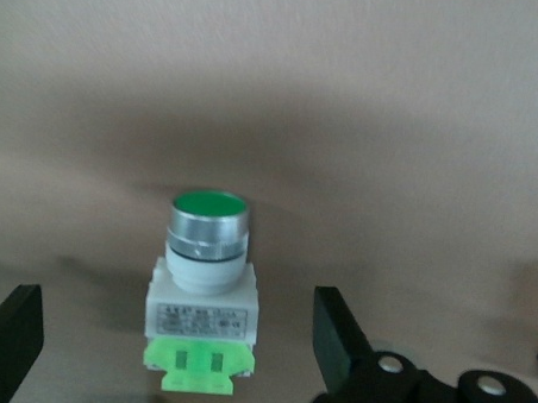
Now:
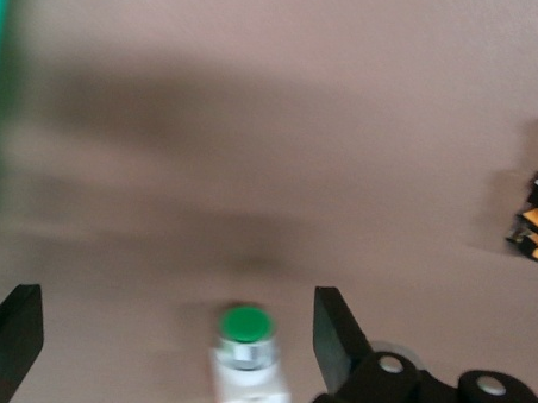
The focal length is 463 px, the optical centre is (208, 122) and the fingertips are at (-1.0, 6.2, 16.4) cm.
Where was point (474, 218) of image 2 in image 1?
[486, 322]
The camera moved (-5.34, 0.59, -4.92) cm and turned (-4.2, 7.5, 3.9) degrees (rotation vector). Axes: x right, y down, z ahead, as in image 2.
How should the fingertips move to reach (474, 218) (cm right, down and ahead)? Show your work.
In image 1: (486, 322)
Lens distortion: small
With the camera's turn undone = (486, 322) rotated by (4.2, -7.5, -3.9) degrees = (414, 256)
Parallax in x = 414 - 474 = -60 px
Pixels from centre = 414 - 208 = 206 px
Depth = (focal length * move right - pixels from centre * move ahead) / parallax = (463 * (-5.34) - 206 * (-4.92)) / (-60) = (-2472.42 - (-1013.52)) / (-60) = -1458.9 / (-60) = 24.3 cm
Right of the camera ~ 14.1 cm
Down from the camera ~ 5.1 cm
From the fingertips = (right, down, depth) - fingertips = (14.1, 5.1, 24.3) - (-1.0, 6.2, 16.4) = (15.1, -1.1, 7.9) cm
Is that point where the fingertips would close? no
